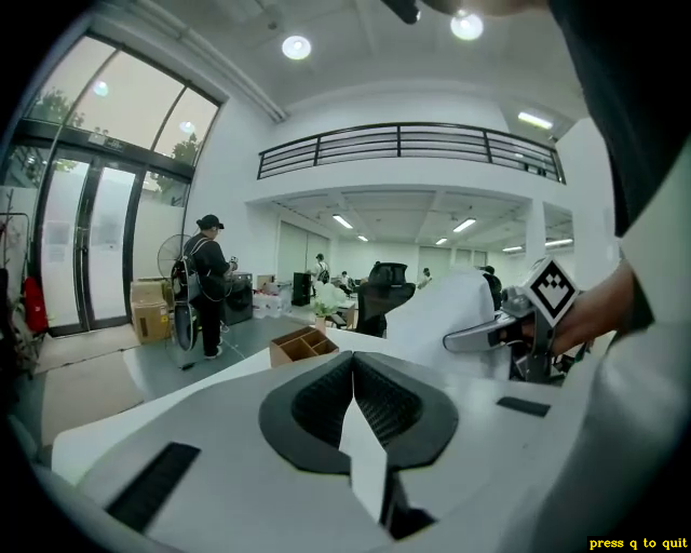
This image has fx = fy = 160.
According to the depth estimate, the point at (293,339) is 0.53m from the camera.
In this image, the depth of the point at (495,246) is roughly 4.72m.
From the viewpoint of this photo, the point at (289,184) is 2.87m away.
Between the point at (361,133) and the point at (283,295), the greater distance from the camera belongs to the point at (283,295).
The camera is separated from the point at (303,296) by 5.07m.
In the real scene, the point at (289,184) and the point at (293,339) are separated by 3.24m, point to point.
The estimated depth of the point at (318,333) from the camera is 0.62m.
